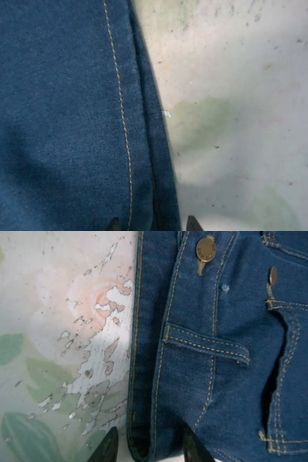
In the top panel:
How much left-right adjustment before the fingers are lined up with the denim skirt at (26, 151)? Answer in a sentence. To be in line with the denim skirt at (26, 151), the fingertips should slide 8.2 centimetres left.
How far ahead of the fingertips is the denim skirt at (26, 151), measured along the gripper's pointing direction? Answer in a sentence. Measured along the approach axis, the fingertips are short of the denim skirt at (26, 151) by 3.7 centimetres.
